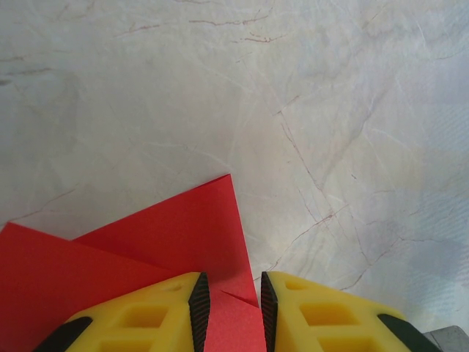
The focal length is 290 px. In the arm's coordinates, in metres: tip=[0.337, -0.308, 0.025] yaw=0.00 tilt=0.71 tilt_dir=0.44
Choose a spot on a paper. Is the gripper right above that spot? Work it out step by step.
Paper: at (184, 235)
Where the gripper would land: (222, 279)
Offset right in the picture ≈ -0.014 m
Offset up in the picture ≈ 0.020 m
Picture right, in the arm's axes = (cos(yaw), sin(yaw)) = (cos(0.00), sin(0.00)) = (1.000, 0.000)
Picture up, in the arm's axes = (-sin(yaw), cos(yaw)) = (0.000, 1.000)
Move = offset right × picture right + offset up × picture up = -0.014 × (1.000, 0.000) + 0.020 × (0.000, 1.000) = (-0.014, 0.020) m
New position = tip + move = (0.337, -0.308) + (-0.014, 0.020) = (0.323, -0.288) m
Length of the move = √((-0.014)² + 0.020²) = 0.024 m
Lined up (within 0.02 m)? 0.024 ≥ 0.02, so no
